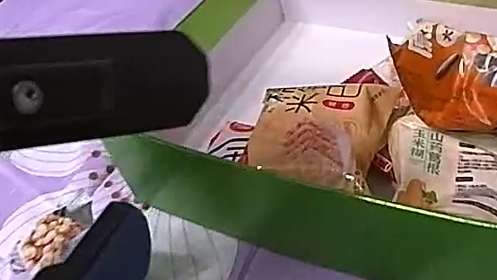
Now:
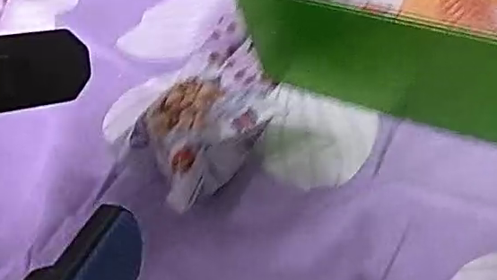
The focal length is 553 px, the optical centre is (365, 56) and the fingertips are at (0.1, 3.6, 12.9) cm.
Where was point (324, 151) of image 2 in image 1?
[186, 278]
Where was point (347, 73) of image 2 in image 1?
[202, 204]
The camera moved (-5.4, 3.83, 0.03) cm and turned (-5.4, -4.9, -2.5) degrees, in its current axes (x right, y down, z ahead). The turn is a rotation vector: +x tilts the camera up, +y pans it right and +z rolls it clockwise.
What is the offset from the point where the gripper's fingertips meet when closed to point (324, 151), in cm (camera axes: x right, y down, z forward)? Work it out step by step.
Same point in image 1: (186, 278)
Lens distortion: too large to triangulate
Depth by eye ≈ 27.8 cm
Right of the camera = (x - centre x) * depth / focal length = (324 - 365) * 27.8 / 553 = -2.1 cm
Down from the camera = (y - centre y) * depth / focal length = (151 - 56) * 27.8 / 553 = 4.8 cm
From the fingertips = (right, down, depth) - fingertips = (-2.1, 4.8, 27.8) - (0.1, 3.6, 12.9) = (-2.2, 1.2, 14.9) cm
Between the fingers? no
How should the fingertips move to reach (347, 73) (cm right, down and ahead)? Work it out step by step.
Same point in image 1: (202, 204)
Lens distortion: too large to triangulate
Depth by eye ≈ 28.0 cm
Right of the camera = (x - centre x) * depth / focal length = (347 - 365) * 28.0 / 553 = -0.9 cm
Down from the camera = (y - centre y) * depth / focal length = (73 - 56) * 28.0 / 553 = 0.9 cm
From the fingertips = (right, down, depth) - fingertips = (-0.9, 0.9, 28.0) - (0.1, 3.6, 12.9) = (-1.0, -2.7, 15.1) cm
Between the fingers? no
